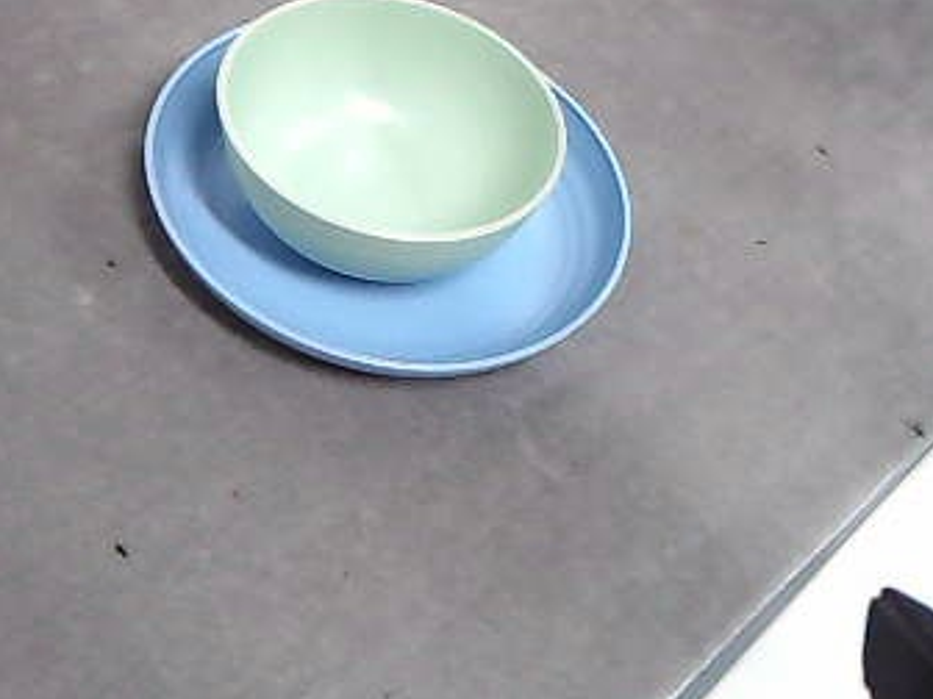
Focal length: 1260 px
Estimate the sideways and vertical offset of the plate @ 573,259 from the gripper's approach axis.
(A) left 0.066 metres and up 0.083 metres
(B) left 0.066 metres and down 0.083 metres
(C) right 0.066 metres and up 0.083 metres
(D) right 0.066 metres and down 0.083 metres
(D)
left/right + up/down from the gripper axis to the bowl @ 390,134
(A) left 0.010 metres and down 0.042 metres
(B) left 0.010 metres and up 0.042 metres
(A)
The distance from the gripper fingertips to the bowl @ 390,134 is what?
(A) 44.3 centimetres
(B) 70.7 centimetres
(A)
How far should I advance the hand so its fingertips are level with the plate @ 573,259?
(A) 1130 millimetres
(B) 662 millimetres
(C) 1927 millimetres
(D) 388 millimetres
(D)
